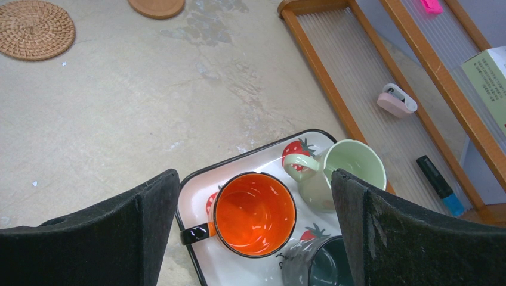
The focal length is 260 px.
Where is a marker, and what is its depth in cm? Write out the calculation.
Position in the image: (441, 187)
Edges: (421, 157), (460, 214)
Size in the image = √((460 - 421)² + (214 - 157)²) = 69 px
Real size ≈ 10.6 cm
Distance from the camera = focal length × real size / size in the image = 260 × 10.6 / 69 = 39.9 cm
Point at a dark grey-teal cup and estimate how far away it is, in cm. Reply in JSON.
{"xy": [324, 261], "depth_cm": 35.0}
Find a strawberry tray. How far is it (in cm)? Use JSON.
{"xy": [224, 268], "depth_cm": 31.9}
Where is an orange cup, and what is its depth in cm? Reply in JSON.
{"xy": [252, 214], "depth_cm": 34.2}
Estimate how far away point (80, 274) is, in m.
0.067
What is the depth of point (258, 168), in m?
0.375
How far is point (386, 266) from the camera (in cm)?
8.6
